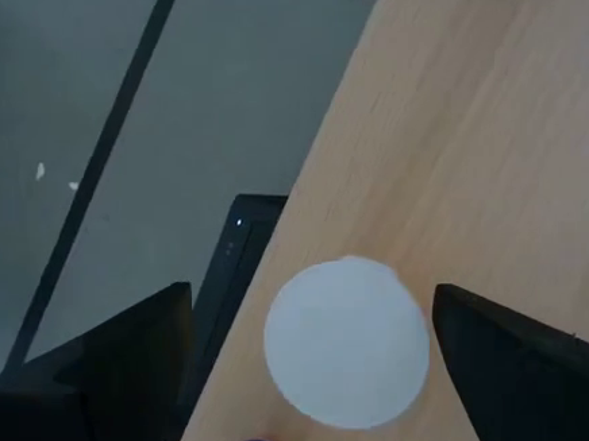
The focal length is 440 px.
**Tell me how far into the scene the spot at pixel (311,120) sits, measured from the camera. [meters] Leave out the unit.**
1.21

**Does the white cap at (347,341) or the spot at pixel (291,144) sit farther from the camera?**
spot at pixel (291,144)

**what depth is the spot at pixel (76,275) at
[meters] Leave out the unit.**
1.37

**Distance from camera: which is greater, the spot at pixel (355,76) or the spot at pixel (49,123)?**
spot at pixel (49,123)

**Which is closer to the camera if you compare the spot at pixel (160,336) and the spot at pixel (108,240)?**
spot at pixel (160,336)

